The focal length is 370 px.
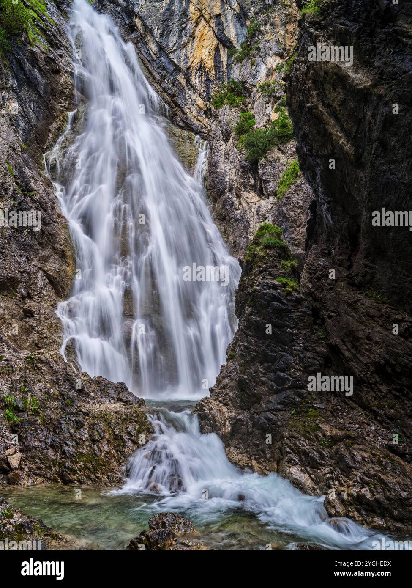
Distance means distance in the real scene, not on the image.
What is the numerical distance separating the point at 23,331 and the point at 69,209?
9.59m

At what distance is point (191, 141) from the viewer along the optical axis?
2866 centimetres

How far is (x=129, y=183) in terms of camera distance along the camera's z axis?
74.9 feet

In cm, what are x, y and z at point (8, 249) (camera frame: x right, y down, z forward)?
(-762, -170, 1423)

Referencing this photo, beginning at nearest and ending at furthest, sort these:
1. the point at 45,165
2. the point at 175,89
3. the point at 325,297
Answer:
the point at 325,297 < the point at 45,165 < the point at 175,89

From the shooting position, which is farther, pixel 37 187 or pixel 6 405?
pixel 37 187

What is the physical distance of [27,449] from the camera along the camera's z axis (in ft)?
27.8

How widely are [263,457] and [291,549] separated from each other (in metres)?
3.28

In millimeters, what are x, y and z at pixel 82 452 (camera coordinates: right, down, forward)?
(-2912, 3735, 8719)

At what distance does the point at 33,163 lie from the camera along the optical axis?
20141mm

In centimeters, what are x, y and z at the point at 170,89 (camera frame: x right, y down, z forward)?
(-300, -1727, 3122)

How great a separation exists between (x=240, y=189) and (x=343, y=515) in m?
19.6

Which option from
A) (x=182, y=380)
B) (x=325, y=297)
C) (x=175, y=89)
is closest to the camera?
(x=325, y=297)

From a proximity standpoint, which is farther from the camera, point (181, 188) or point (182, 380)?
point (181, 188)

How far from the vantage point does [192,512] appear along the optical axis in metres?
7.24

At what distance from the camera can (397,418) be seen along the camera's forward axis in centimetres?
742

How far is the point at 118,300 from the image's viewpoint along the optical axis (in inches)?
693

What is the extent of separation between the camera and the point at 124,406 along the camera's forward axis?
10367mm

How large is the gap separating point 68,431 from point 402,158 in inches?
373

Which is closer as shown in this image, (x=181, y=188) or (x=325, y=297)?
(x=325, y=297)

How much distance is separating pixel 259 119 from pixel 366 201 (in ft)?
64.5

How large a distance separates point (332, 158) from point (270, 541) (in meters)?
8.17

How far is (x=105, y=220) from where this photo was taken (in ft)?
66.8
